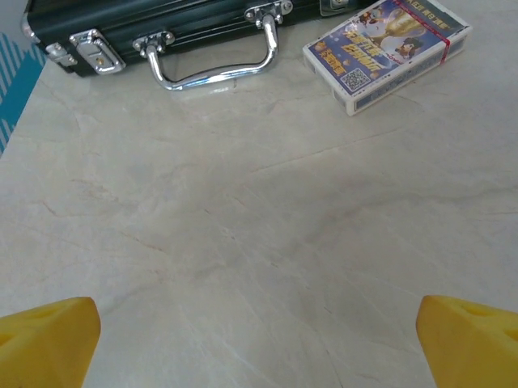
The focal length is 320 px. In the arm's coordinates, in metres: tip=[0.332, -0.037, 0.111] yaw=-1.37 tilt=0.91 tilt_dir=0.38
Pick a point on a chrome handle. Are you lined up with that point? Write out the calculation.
Chrome handle: pixel (214, 61)
Spot straight below the gripper: (294, 327)
Error right in the image ≈ -0.054 m
Error up in the image ≈ 0.210 m
Image right, in the arm's axes = (cos(yaw), sin(yaw)) = (cos(-1.37), sin(-1.37)) = (0.199, -0.980)
Image up, in the arm's axes = (-sin(yaw), cos(yaw)) = (0.980, 0.199)
Move = error right · image right + error up · image up = -0.054 · (0.199, -0.980) + 0.210 · (0.980, 0.199) = (0.195, 0.095) m
New position = tip + move = (0.332, -0.037) + (0.195, 0.095) = (0.527, 0.058) m
Length of the move = √(0.195² + 0.095²) = 0.217 m
Lined up (within 0.02 m)? 0.217 ≥ 0.02, so no
